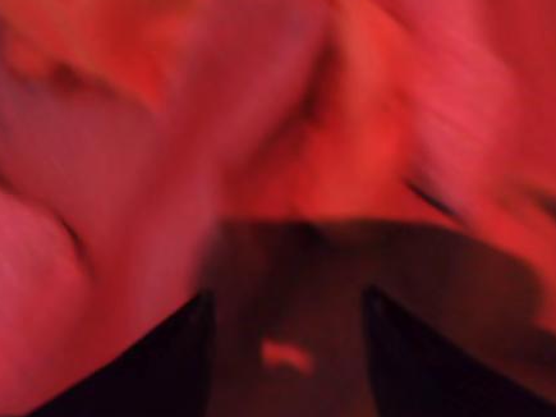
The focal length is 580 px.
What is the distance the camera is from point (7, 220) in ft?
0.78

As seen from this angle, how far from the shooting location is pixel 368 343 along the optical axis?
4.96 inches

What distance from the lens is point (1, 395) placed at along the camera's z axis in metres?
0.22

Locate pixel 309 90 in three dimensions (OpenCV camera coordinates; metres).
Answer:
(0.010, -0.035, 0.172)

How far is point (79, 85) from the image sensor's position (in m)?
0.25

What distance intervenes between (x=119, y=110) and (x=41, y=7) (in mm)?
51

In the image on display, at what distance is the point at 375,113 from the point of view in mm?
150

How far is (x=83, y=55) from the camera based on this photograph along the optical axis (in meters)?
0.22

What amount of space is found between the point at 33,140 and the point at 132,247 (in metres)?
0.08

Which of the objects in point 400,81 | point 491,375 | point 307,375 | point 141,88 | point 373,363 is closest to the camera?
point 491,375

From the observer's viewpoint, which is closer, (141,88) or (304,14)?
(304,14)

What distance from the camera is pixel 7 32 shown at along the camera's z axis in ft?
0.92

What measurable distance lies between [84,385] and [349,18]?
0.382 ft

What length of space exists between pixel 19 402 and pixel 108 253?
6.2cm

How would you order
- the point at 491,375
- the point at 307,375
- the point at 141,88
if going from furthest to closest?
the point at 141,88
the point at 307,375
the point at 491,375

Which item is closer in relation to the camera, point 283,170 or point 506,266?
point 506,266

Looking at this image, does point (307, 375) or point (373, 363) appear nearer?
point (373, 363)

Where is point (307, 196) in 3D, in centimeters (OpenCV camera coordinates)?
(0.9, -0.4, 18.0)

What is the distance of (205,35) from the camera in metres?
0.19

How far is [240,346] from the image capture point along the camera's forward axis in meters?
0.19

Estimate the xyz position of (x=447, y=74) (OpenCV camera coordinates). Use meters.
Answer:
(0.044, -0.035, 0.149)

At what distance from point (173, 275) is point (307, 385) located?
2.45 inches
